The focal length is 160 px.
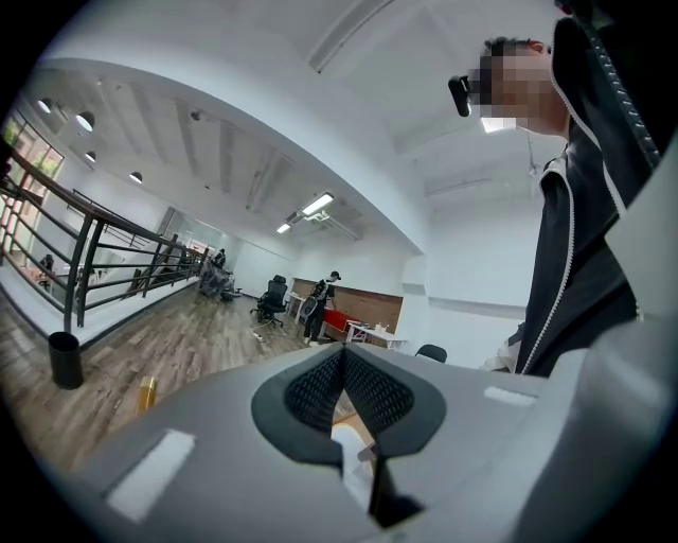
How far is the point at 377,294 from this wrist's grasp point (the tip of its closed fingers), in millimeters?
3318

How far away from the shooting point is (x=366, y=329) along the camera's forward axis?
2.397 meters

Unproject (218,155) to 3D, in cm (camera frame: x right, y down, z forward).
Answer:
(-317.3, -287.3, 302.2)

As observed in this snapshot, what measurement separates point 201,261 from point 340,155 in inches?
226.25

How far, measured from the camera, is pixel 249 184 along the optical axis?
4.097m

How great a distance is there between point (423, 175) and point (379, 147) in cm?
100.3

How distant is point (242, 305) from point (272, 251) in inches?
93.17

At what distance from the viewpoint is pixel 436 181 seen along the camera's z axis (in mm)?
2286

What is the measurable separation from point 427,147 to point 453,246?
1.517m

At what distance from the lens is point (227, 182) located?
4272 millimetres

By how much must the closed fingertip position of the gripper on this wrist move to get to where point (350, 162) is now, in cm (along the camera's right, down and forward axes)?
(8.2, -113.5, 138.7)

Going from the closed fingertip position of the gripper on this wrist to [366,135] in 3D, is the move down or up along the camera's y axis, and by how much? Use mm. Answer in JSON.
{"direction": "up", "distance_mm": 1685}

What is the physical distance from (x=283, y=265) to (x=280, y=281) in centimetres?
212.6

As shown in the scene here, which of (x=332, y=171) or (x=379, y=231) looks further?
(x=379, y=231)

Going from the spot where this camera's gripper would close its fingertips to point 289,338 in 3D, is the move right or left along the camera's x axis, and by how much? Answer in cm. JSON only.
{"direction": "left", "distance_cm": 105.7}

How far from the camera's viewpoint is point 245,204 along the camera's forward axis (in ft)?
17.120

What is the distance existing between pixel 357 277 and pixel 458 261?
221.9 centimetres

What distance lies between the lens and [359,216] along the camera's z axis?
390.3 centimetres

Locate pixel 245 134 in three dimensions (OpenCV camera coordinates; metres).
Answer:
(-1.960, -2.696, 2.402)

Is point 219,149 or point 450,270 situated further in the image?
point 219,149

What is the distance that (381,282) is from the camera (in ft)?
10.578

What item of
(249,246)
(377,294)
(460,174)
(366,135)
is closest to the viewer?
(366,135)

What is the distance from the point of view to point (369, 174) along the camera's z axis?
1665 millimetres

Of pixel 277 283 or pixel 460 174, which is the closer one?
pixel 460 174

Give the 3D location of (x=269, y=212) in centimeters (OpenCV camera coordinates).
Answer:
(-269.8, -201.7, 554.2)

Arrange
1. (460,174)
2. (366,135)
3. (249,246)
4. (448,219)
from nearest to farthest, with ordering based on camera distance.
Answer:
(366,135) < (460,174) < (448,219) < (249,246)

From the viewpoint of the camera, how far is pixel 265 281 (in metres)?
5.545
